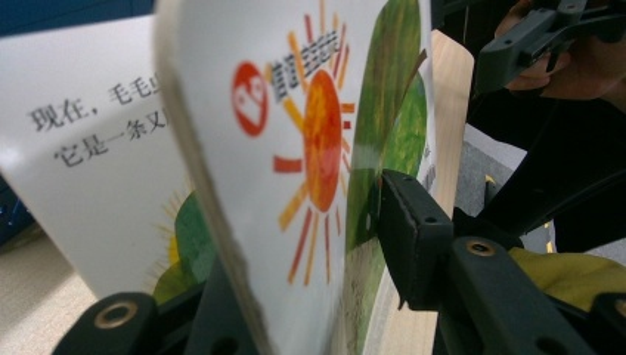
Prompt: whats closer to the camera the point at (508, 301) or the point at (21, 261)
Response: the point at (508, 301)

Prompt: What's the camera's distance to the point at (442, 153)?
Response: 272 millimeters

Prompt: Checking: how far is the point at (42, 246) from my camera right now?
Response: 124 millimeters

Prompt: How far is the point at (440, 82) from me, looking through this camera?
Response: 355 millimeters

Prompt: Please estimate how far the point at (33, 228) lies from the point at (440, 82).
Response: 363 millimeters

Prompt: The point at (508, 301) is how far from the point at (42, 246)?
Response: 155 millimeters

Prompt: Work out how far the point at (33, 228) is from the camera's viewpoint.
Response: 126 millimeters

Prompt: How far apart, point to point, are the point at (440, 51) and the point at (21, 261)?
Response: 445 millimeters

